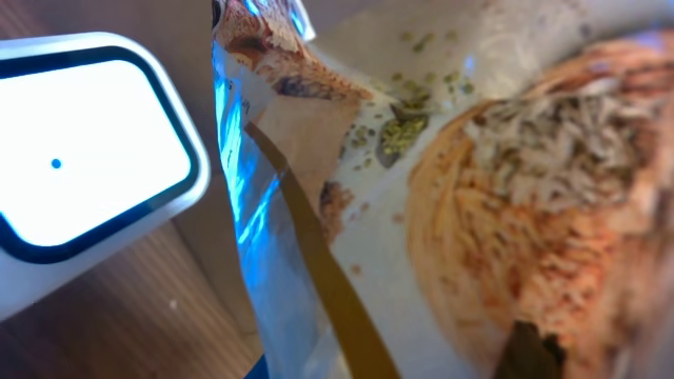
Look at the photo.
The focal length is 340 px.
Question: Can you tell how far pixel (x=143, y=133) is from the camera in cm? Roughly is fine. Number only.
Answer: 16

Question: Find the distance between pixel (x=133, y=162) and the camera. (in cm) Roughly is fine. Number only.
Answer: 15

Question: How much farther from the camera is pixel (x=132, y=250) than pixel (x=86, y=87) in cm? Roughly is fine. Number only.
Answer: 8

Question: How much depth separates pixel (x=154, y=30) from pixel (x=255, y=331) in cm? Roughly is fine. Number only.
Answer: 8

